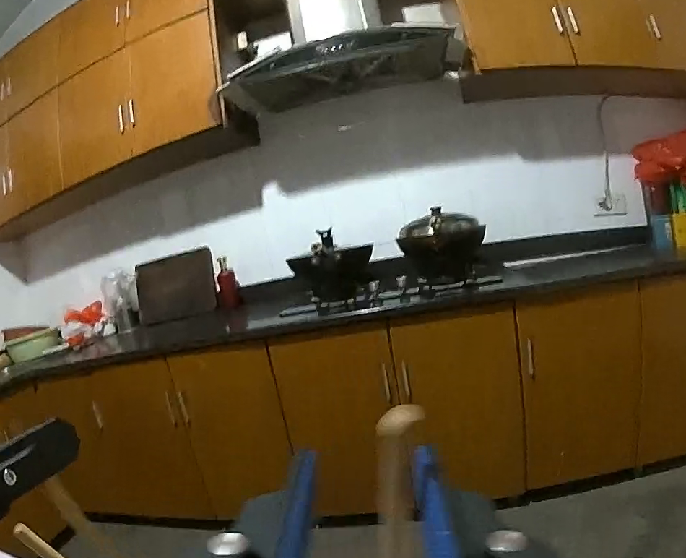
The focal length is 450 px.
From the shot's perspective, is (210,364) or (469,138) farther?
(469,138)

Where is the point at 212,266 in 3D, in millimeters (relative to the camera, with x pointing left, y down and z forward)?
(592, -68, 1974)

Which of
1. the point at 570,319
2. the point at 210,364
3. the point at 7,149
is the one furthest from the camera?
the point at 7,149

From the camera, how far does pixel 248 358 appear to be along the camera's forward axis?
139.6 centimetres

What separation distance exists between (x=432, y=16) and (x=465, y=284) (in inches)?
49.53

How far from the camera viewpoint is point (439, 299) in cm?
128.6

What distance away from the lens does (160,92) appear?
62.04 inches

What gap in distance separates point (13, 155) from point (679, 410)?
3095mm

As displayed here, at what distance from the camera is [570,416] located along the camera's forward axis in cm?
124.7

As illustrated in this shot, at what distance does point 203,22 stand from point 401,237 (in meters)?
1.19

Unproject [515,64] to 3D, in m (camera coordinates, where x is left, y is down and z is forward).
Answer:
(-0.585, -0.779, 1.365)

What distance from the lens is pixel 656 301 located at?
1.17 metres

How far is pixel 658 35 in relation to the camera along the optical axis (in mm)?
1237

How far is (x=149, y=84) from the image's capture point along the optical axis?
1.58 m

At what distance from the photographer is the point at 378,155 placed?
72.74 inches

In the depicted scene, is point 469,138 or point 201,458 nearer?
point 201,458

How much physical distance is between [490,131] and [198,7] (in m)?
1.32

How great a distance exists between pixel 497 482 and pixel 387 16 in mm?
1959

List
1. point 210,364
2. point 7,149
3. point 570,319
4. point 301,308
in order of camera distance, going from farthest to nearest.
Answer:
1. point 7,149
2. point 301,308
3. point 210,364
4. point 570,319

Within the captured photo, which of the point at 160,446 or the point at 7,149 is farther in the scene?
the point at 7,149

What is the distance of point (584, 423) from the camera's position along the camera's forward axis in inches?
48.86

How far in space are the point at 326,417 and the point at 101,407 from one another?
925 mm

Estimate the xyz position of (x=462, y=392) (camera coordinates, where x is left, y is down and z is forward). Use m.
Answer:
(-0.366, 0.343, 1.297)
